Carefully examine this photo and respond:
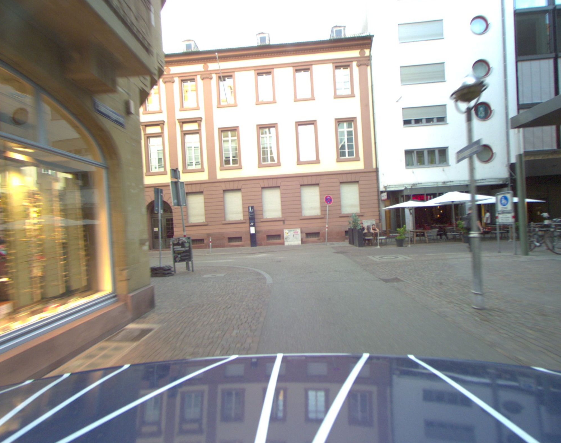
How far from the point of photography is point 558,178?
1727cm

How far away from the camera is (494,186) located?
18.3 m

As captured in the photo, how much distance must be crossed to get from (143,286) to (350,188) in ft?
50.6

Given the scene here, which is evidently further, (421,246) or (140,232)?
(421,246)

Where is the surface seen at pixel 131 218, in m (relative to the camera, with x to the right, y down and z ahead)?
(-2.59, -0.05, 4.40)

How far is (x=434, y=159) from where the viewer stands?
17.9m

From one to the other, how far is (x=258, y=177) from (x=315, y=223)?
16.6ft

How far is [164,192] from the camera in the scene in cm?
1809

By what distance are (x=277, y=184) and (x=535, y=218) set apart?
1823 cm

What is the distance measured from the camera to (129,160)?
14.7 ft

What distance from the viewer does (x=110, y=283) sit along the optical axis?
4024mm

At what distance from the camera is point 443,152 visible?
58.5 feet

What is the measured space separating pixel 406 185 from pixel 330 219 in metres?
5.61

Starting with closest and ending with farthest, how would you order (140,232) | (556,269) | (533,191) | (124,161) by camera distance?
(124,161) → (140,232) → (556,269) → (533,191)

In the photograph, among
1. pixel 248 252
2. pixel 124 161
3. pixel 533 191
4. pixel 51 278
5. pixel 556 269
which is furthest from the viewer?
pixel 533 191

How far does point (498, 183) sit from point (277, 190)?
14741 mm

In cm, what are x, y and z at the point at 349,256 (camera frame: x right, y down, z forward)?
(307, 157, 1140)

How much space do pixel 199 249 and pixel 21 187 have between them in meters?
13.9

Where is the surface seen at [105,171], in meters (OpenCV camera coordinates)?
(-2.68, -0.76, 3.91)

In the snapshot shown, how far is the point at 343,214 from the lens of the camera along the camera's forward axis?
17761mm

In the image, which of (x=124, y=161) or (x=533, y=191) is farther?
(x=533, y=191)

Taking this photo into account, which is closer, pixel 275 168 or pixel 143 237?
pixel 143 237

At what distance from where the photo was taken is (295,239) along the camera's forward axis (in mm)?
17287
